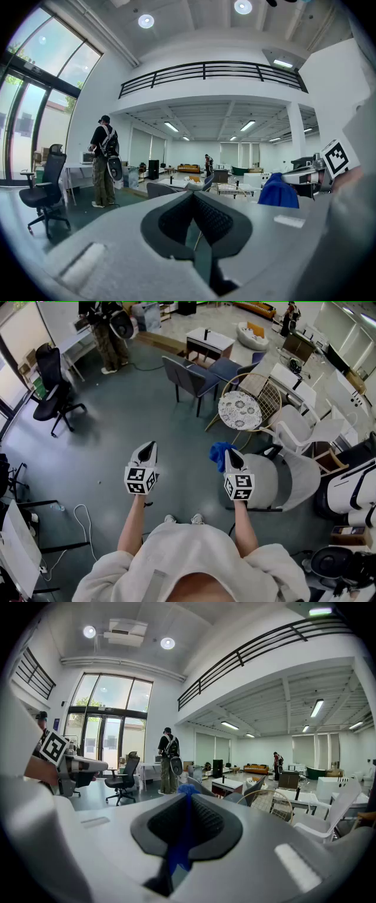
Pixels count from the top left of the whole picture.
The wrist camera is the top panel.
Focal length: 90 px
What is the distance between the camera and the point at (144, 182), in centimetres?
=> 396.6 centimetres
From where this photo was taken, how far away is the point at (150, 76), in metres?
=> 2.321 metres
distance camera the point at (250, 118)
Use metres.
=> 2.907 metres
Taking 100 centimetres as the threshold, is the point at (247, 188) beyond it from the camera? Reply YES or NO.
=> YES
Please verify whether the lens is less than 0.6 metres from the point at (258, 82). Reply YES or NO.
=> NO
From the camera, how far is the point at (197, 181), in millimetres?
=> 3874 millimetres
